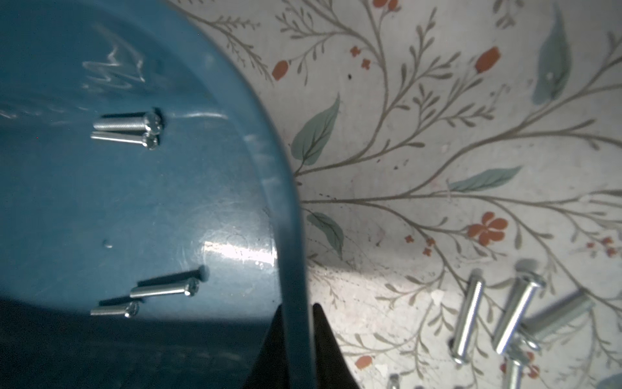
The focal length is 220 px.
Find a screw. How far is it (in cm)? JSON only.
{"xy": [528, 282], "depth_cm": 9.9}
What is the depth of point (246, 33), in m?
0.097
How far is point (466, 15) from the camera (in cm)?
8.6
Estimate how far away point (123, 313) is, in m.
0.126
